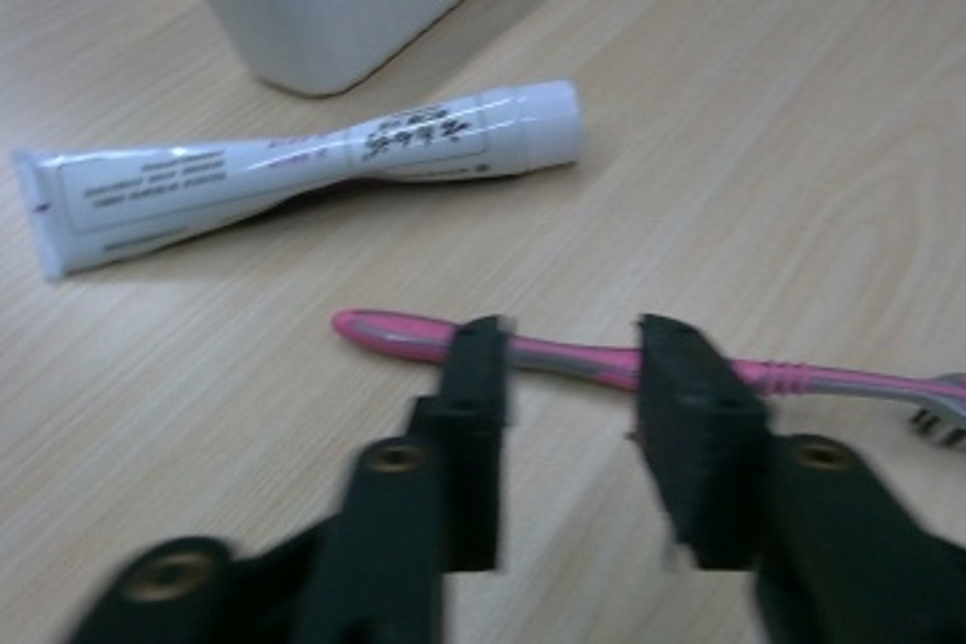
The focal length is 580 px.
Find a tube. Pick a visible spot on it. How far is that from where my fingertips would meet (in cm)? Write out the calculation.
Where the fingertips would meet: pixel (575, 360), depth ≈ 11.4 cm
Tube: pixel (116, 202), depth ≈ 19.6 cm
Forward = object depth - fingertip depth = 19.6 - 11.4 = 8.2 cm
Right of the fingertips ≈ -14.9 cm
Down from the fingertips ≈ -4.8 cm
Straight-line distance = sqrt(forward^2 + right^2 + down^2) = sqrt(8.2^2 + (-14.9)^2 + (-4.8)^2) = 17.7 cm
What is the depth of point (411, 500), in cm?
6.4
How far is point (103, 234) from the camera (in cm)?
20.0
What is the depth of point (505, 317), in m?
0.17
